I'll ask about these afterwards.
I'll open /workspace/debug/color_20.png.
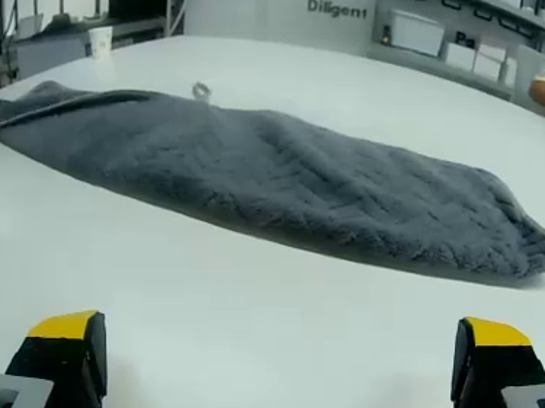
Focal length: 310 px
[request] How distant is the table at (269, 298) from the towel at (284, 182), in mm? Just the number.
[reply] 101
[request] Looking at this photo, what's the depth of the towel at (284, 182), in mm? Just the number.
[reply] 236
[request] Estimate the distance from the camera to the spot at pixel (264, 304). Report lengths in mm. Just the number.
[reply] 159
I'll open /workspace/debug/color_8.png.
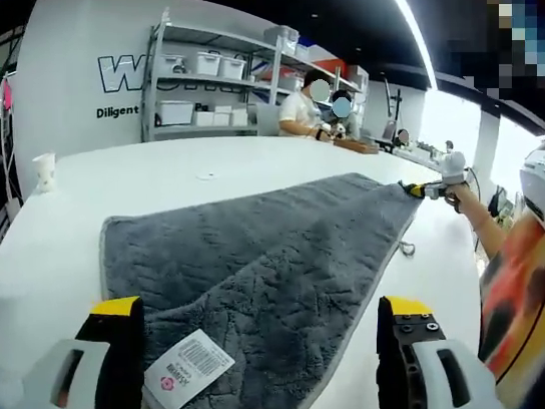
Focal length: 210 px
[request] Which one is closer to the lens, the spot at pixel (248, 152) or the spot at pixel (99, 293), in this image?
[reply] spot at pixel (99, 293)
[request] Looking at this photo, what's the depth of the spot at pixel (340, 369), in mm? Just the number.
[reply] 122
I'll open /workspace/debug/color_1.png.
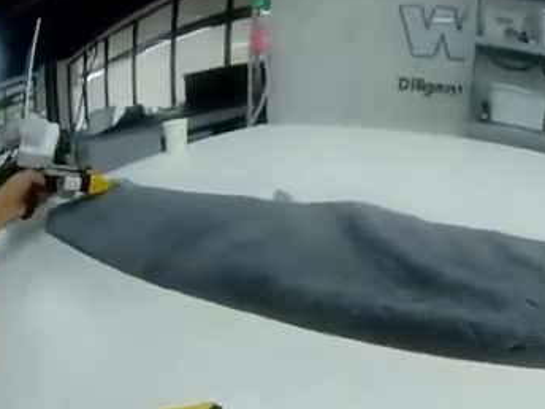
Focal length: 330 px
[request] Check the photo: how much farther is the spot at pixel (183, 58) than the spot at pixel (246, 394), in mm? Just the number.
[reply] 3994
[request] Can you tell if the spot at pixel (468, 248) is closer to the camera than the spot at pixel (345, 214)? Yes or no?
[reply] Yes
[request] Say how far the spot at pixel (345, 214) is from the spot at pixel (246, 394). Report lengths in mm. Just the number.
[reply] 200
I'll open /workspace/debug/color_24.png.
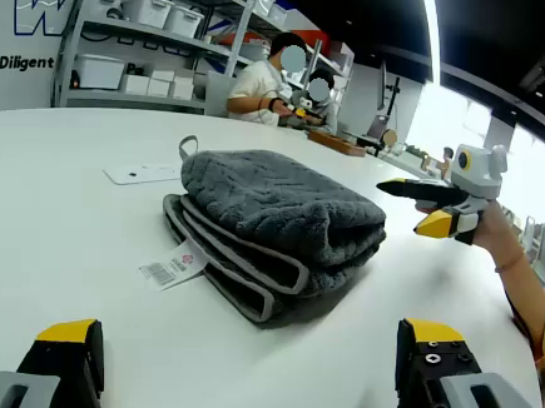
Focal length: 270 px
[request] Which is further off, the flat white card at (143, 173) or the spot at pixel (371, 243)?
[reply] flat white card at (143, 173)
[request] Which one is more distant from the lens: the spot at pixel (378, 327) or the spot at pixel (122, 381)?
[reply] spot at pixel (378, 327)
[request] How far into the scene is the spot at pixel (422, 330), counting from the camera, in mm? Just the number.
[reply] 96
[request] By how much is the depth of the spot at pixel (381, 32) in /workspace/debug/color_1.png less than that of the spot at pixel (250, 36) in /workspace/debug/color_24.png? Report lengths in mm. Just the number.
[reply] 664
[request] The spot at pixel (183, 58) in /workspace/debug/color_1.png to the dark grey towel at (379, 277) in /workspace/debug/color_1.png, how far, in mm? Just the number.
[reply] 4631
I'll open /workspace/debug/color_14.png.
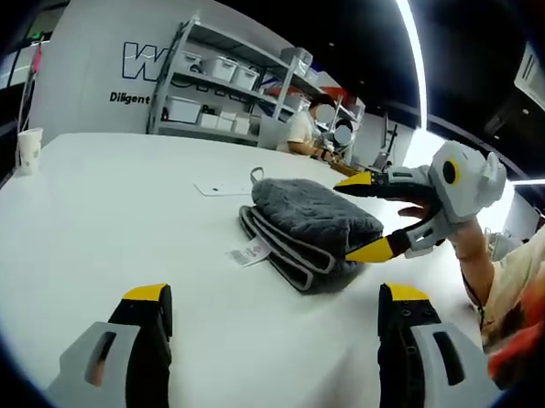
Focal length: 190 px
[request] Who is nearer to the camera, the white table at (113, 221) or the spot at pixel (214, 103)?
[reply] white table at (113, 221)
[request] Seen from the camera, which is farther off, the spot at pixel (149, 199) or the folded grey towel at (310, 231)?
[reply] spot at pixel (149, 199)
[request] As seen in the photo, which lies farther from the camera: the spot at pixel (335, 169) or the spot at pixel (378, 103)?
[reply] spot at pixel (378, 103)
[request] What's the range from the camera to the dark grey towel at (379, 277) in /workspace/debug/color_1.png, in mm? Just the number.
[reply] 222
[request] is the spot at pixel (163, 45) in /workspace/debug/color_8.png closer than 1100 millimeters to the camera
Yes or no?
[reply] No
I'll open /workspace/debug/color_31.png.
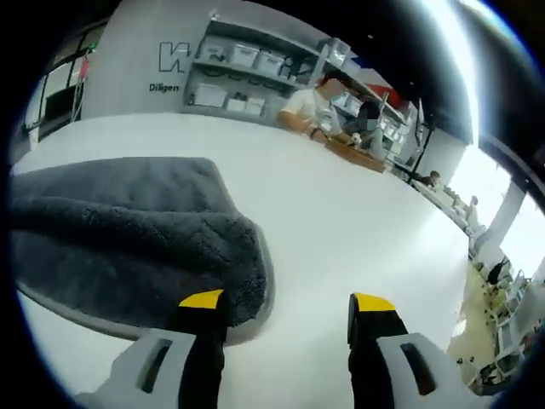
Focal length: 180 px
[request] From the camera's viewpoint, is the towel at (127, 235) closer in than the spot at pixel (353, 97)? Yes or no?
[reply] Yes
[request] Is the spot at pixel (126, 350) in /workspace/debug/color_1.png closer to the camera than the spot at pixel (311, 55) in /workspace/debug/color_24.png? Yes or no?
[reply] Yes
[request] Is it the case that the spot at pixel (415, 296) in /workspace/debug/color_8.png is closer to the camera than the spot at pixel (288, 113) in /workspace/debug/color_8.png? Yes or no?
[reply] Yes
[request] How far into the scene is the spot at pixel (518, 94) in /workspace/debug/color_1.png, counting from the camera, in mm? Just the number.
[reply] 1660
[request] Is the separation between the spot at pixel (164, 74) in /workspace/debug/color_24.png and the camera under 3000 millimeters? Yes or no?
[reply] Yes
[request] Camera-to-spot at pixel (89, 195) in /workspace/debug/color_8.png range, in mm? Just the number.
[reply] 314
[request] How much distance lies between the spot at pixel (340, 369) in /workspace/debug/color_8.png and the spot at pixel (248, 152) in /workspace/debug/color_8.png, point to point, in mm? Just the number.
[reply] 761
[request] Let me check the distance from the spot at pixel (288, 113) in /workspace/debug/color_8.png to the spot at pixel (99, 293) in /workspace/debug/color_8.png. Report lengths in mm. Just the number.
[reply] 1700
